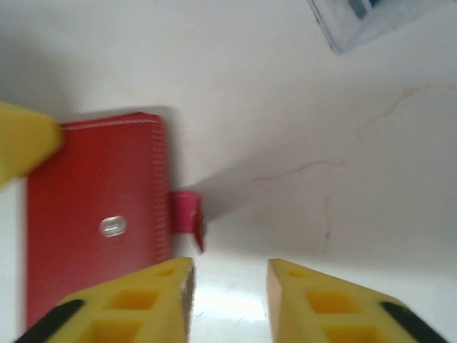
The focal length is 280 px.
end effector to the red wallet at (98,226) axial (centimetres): 3.9
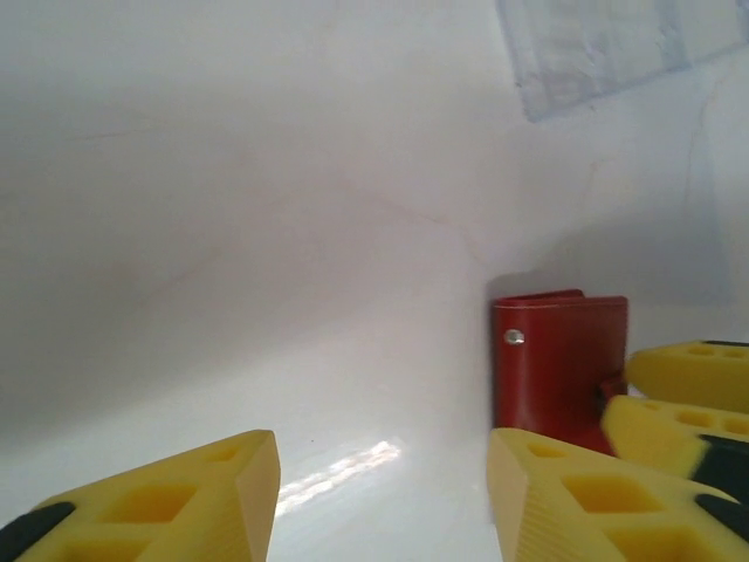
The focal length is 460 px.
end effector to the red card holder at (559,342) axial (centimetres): 10.0
